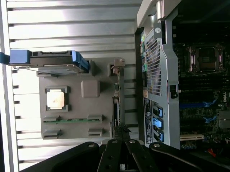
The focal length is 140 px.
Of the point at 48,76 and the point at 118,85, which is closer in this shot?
the point at 118,85

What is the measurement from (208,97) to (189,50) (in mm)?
133

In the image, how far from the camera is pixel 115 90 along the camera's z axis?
0.994ft

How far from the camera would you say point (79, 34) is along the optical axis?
36.8 centimetres

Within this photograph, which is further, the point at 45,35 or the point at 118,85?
the point at 45,35

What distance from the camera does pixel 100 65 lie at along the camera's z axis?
0.37 m

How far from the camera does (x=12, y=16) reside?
1.190 feet

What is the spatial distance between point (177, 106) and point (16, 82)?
1.269 feet

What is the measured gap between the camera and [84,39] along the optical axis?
0.37 m

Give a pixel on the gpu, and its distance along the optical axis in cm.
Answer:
(116,107), 29.3 cm

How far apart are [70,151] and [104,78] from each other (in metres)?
0.28

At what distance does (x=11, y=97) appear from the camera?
366 mm

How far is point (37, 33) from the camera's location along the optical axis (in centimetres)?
36.6

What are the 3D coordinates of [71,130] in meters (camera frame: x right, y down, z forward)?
(-0.112, 0.111, 0.367)

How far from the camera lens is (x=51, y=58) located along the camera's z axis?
21.4 cm

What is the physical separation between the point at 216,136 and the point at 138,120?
0.21 metres

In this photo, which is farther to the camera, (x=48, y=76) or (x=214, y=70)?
(x=214, y=70)

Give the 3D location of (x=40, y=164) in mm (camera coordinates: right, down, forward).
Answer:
(-41, 42, 77)
